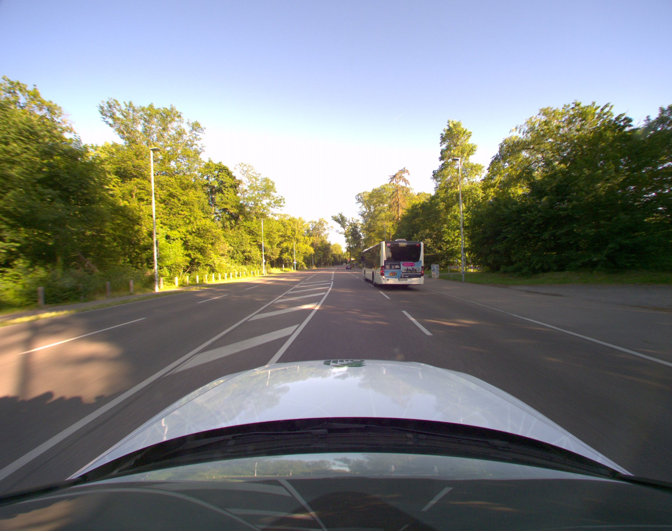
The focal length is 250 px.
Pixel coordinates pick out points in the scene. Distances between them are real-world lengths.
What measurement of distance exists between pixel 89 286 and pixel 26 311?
10.0ft

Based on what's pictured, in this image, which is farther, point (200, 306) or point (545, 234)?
point (545, 234)

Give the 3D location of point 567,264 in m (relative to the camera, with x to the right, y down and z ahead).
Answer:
(16.18, 0.04, 17.96)

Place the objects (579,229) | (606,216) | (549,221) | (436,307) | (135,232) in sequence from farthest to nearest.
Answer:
(135,232) > (549,221) > (579,229) > (606,216) > (436,307)

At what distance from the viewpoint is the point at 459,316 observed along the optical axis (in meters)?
7.22

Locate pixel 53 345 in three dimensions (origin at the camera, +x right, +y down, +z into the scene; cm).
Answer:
(-546, 153, 477)

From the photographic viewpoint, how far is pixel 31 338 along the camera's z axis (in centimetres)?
535

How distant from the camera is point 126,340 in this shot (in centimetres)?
505

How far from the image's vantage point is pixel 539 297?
432 inches

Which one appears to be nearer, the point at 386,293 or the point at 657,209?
the point at 386,293

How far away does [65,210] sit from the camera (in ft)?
48.1

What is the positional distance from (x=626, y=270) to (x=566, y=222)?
498 centimetres

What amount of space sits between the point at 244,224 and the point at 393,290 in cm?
4099

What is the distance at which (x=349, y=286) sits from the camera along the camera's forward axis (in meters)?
17.2

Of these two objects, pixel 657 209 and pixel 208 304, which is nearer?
pixel 208 304

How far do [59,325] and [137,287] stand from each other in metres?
13.0

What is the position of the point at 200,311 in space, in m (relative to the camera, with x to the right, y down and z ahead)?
(-4.64, 1.54, 8.33)

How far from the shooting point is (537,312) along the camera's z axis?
753cm

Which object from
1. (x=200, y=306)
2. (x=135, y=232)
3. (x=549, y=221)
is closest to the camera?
(x=200, y=306)

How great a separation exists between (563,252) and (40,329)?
26679mm

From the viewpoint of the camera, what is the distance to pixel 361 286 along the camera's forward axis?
17.6 m

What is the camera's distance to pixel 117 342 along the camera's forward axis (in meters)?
5.03

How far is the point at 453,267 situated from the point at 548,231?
841 inches
